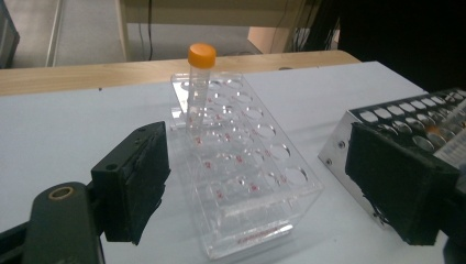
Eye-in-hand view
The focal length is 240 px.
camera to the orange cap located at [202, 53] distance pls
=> 17.8 centimetres
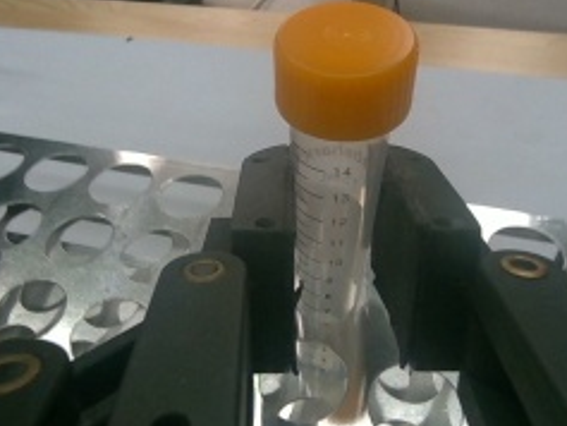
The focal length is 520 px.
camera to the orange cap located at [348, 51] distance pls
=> 6.3 centimetres
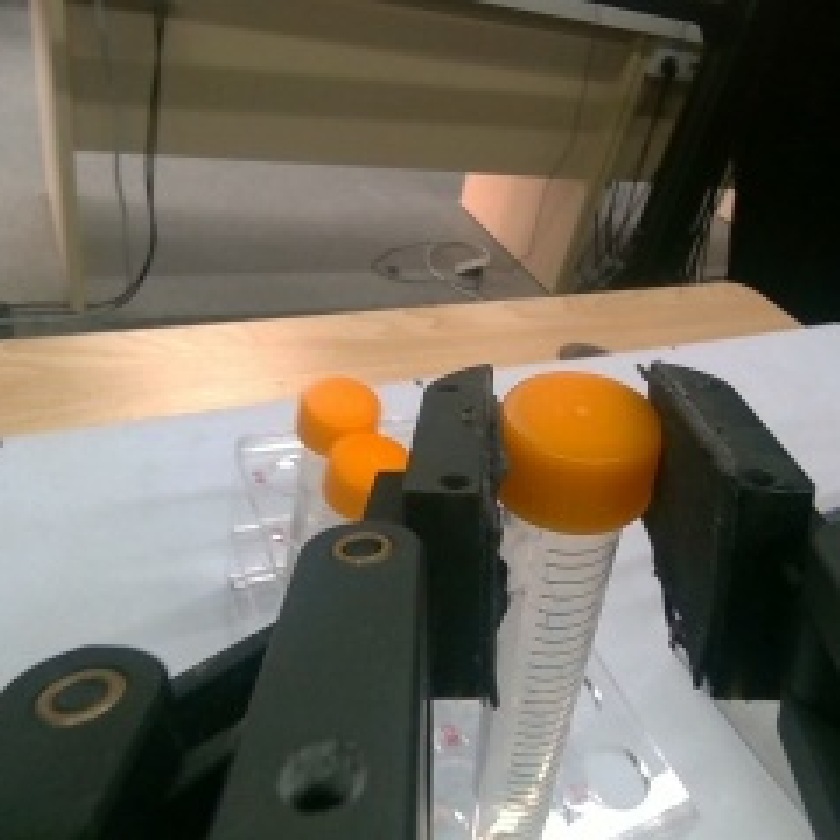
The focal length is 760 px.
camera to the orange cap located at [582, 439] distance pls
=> 9.8 centimetres
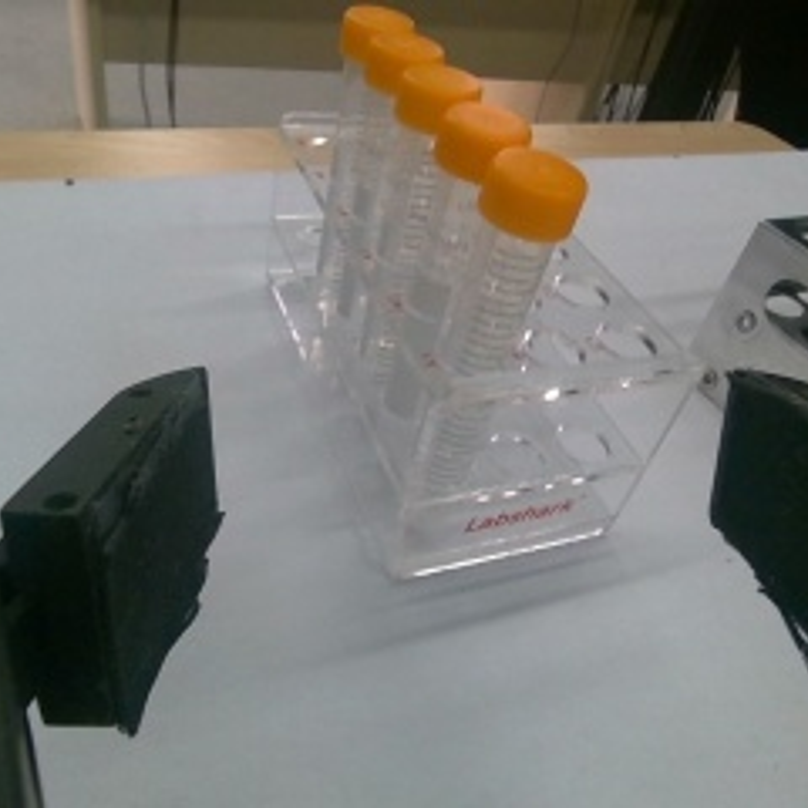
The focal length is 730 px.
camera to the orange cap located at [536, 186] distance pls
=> 14.4 centimetres
